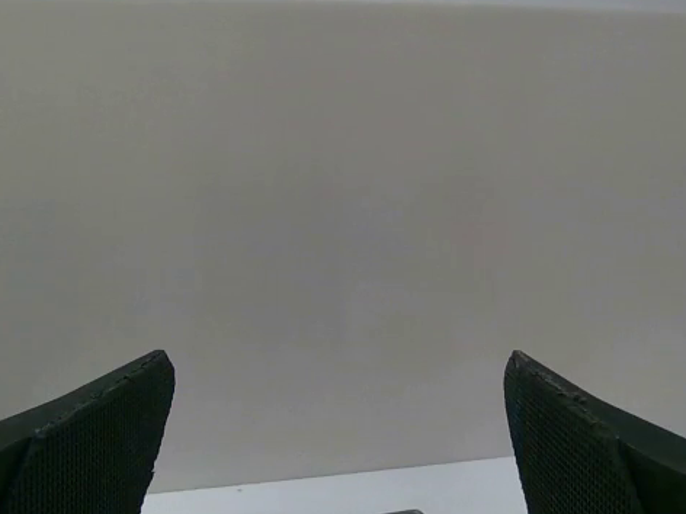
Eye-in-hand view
Query: Depth of pixel (297,315) from the viewer?
[A] 92.4 cm [B] 148.9 cm [C] 35.6 cm [D] 57.4 cm
Result: [D] 57.4 cm
Query: Pixel (350,196) is how far from pixel (297,315)?
[A] 13.8 cm [B] 94.7 cm [C] 49.8 cm [D] 26.2 cm
Result: [A] 13.8 cm
Query: How far away from the viewer does pixel (276,192) sit?
[A] 35.2 cm [B] 50.3 cm
Result: [B] 50.3 cm
Query: Estimate how far pixel (210,201) lies from pixel (314,253) in the physical scene.
[A] 10.7 cm [B] 31.1 cm [C] 53.0 cm [D] 18.2 cm
Result: [A] 10.7 cm
Query: Can you tell how far pixel (563,253) is from the camera?
[A] 31.5 cm [B] 17.1 cm [C] 58.2 cm [D] 9.2 cm
Result: [C] 58.2 cm
Query: i need the depth for pixel (146,198)
[A] 26.7 cm [B] 14.6 cm [C] 48.8 cm [D] 89.2 cm
Result: [C] 48.8 cm
